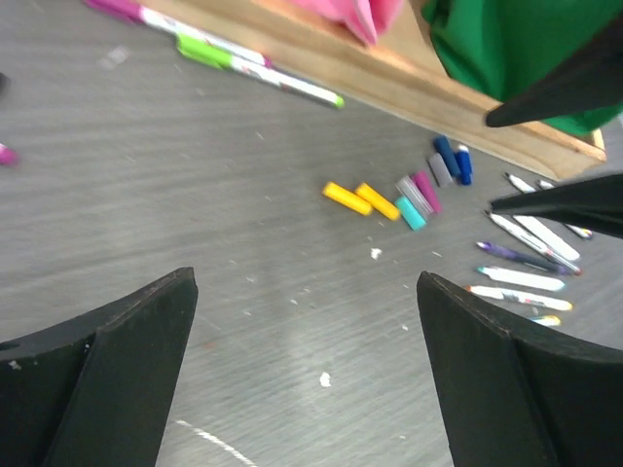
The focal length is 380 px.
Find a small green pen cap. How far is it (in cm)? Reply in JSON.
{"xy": [191, 48], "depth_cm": 28.6}
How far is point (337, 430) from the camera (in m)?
0.252
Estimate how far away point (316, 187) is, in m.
0.305
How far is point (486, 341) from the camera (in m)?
0.092
